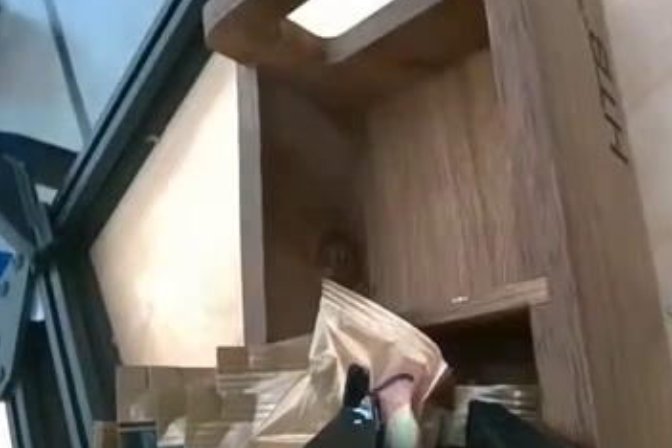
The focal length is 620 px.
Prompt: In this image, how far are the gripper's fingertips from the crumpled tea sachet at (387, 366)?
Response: 12 mm

